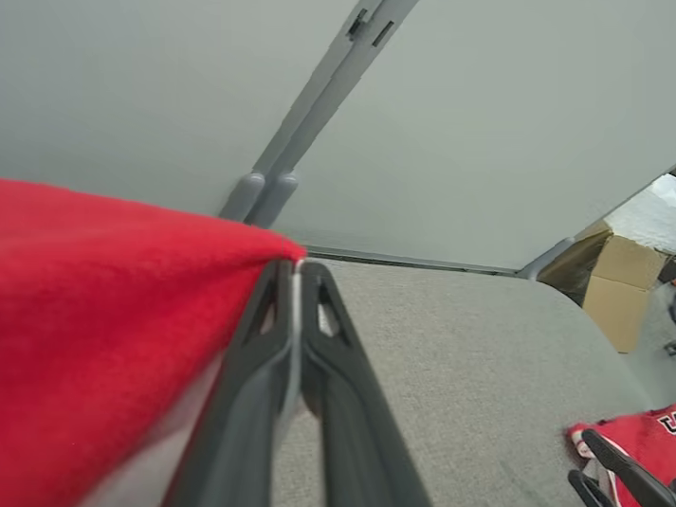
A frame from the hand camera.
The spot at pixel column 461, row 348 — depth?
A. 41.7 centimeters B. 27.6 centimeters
A
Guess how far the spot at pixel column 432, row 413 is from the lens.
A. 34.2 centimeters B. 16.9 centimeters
A
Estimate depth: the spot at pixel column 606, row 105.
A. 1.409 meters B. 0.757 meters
B
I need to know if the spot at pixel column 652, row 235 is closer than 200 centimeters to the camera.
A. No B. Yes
B
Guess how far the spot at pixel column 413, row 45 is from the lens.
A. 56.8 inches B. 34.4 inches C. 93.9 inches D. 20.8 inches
D
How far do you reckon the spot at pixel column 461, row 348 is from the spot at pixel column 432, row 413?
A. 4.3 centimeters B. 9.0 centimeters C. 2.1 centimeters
B
